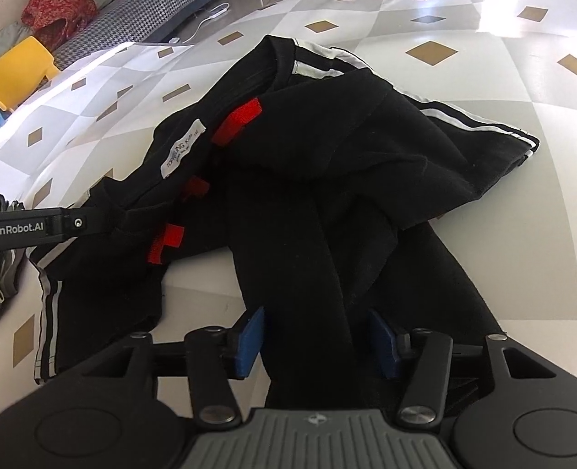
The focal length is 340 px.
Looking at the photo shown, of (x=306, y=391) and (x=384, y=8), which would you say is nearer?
(x=306, y=391)

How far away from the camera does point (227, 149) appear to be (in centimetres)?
20.3

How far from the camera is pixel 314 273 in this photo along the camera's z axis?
5.79 inches

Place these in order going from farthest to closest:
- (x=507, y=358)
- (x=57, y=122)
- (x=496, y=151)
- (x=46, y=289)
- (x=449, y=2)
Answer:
(x=57, y=122), (x=449, y=2), (x=46, y=289), (x=496, y=151), (x=507, y=358)

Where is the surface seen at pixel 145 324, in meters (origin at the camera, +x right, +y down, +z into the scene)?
(-0.099, 0.061, 0.215)

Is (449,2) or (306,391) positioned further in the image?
(449,2)

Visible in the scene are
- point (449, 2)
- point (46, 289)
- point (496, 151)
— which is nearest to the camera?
point (496, 151)

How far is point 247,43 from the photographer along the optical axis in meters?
0.51

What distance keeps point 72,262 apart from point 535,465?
268mm

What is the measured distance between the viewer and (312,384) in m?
0.13

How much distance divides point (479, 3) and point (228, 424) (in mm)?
653

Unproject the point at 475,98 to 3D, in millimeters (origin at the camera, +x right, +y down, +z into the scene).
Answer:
(156, -116, 241)

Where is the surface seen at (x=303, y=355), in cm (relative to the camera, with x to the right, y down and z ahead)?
(0.6, 4.8, 13.1)

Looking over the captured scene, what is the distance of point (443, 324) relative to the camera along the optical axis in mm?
132

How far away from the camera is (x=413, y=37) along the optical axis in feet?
1.09

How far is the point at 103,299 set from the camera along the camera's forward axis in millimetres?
235

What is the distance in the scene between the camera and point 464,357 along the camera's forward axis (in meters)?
0.08

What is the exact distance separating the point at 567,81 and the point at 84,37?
147.7 centimetres

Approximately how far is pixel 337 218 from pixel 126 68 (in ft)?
2.84

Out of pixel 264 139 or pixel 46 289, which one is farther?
pixel 46 289

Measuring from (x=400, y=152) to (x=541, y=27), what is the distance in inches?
15.57

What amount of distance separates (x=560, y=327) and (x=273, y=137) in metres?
0.19

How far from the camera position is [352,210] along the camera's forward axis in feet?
0.59
